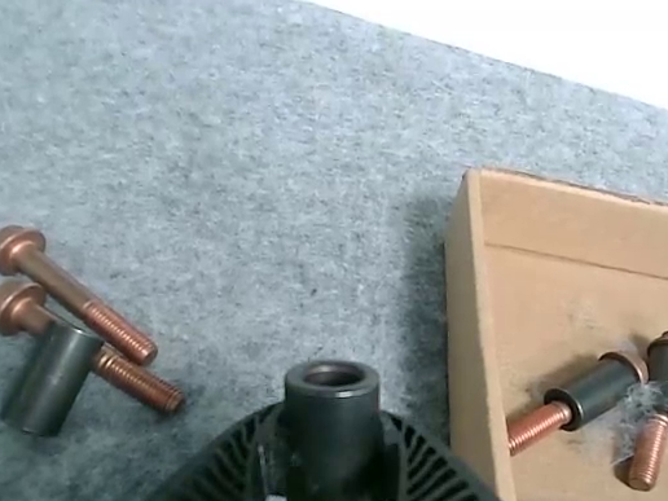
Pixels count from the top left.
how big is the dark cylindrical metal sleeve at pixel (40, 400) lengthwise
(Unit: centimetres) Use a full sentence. The maximum extent of the dark cylindrical metal sleeve at pixel (40, 400) is roughly 3.4 centimetres.
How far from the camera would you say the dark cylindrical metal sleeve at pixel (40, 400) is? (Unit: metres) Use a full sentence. Measured from the camera, the dark cylindrical metal sleeve at pixel (40, 400) is 0.177 metres away.
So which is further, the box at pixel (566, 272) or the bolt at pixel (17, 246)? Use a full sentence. From the camera's viewpoint, the farther of the box at pixel (566, 272) and the bolt at pixel (17, 246) is the box.
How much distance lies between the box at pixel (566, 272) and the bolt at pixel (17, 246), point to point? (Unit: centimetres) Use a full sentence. The direct distance between the box at pixel (566, 272) and the bolt at pixel (17, 246) works out to 23.2 centimetres.
